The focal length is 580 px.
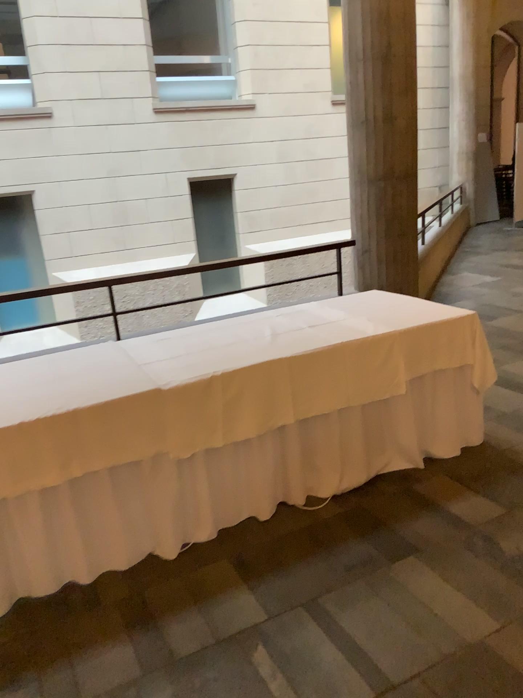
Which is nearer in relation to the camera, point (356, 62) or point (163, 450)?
point (163, 450)

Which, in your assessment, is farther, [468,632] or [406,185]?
[406,185]

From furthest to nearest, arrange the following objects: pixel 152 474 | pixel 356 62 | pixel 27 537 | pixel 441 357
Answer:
pixel 356 62 > pixel 441 357 > pixel 152 474 > pixel 27 537

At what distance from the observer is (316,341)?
270 centimetres

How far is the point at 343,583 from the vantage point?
7.17 feet

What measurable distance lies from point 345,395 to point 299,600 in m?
0.94

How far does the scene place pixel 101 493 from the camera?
2291 mm

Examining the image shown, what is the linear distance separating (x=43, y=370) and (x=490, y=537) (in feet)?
6.72

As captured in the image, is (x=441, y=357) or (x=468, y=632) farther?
(x=441, y=357)

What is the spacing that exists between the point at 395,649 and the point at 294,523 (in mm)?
784

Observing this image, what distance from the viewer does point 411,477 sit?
2893mm

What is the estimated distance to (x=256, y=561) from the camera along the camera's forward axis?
2350 millimetres

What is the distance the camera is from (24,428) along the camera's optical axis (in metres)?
2.10

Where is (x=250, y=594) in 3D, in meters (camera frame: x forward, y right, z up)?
(2.17, -0.04, -0.95)

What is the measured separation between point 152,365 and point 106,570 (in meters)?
0.87

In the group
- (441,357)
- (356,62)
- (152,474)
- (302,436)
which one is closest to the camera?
(152,474)

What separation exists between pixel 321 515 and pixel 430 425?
793 mm

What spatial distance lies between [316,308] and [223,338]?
74 cm

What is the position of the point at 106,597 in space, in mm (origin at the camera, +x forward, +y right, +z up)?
(2230, -595, -988)

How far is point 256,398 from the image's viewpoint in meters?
2.51

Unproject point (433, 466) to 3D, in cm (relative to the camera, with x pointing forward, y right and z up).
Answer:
(299, 89, -65)

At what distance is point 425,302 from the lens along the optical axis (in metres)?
3.28

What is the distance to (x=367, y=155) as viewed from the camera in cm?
445
